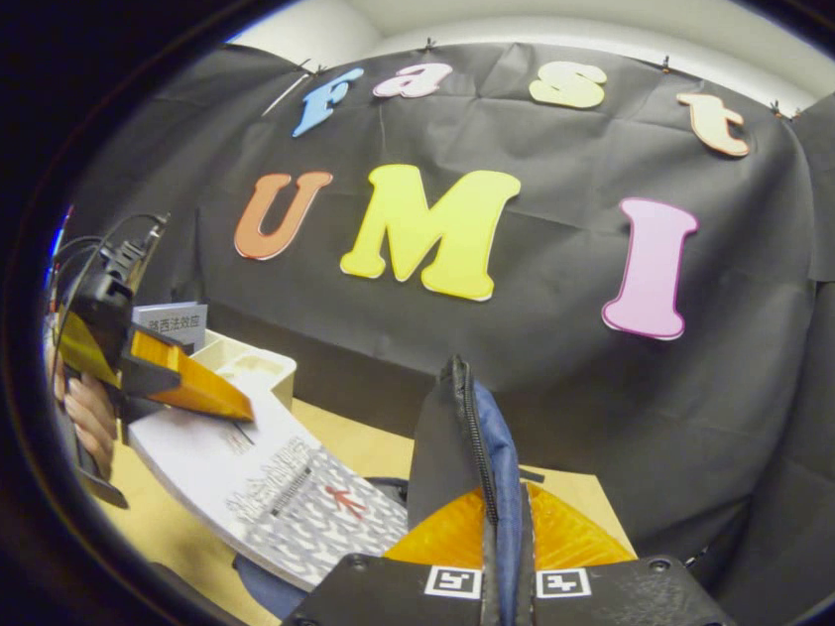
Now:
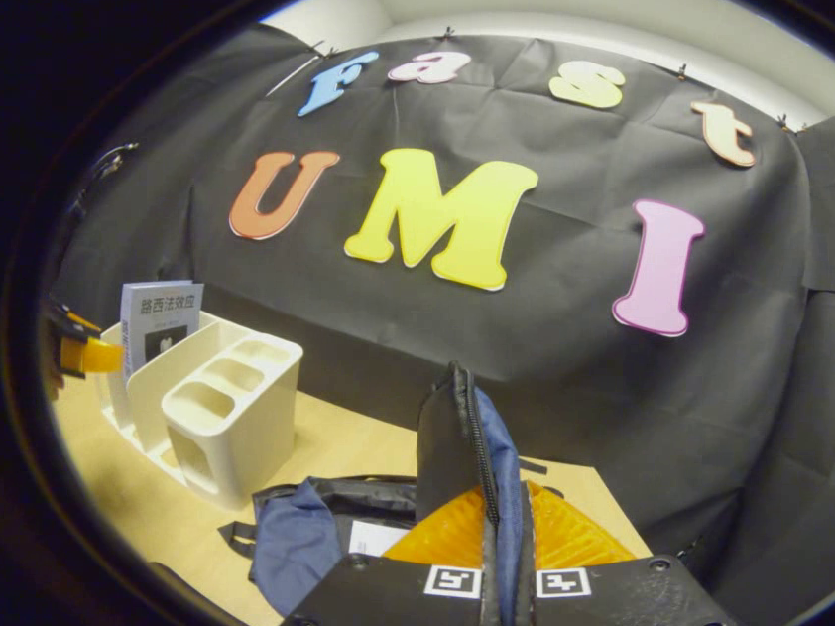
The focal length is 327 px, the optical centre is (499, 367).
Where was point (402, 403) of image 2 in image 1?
[398, 412]
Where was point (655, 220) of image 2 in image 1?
[643, 219]
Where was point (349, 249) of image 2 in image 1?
[344, 266]
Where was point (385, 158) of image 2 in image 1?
[373, 175]
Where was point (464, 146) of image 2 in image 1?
[448, 158]
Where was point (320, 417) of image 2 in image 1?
[322, 426]
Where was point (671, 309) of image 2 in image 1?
[666, 310]
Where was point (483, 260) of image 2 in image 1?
[470, 271]
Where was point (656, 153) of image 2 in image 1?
[642, 149]
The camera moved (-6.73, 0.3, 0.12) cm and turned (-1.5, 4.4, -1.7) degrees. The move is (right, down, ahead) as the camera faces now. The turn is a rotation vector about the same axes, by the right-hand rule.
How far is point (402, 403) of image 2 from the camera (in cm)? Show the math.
Match in image 1: (398, 412)
Lens distortion: too large to triangulate
Depth ≈ 68.1 cm
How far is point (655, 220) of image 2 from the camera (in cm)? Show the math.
Match in image 1: (643, 219)
Lens distortion: too large to triangulate
Depth ≈ 58.6 cm
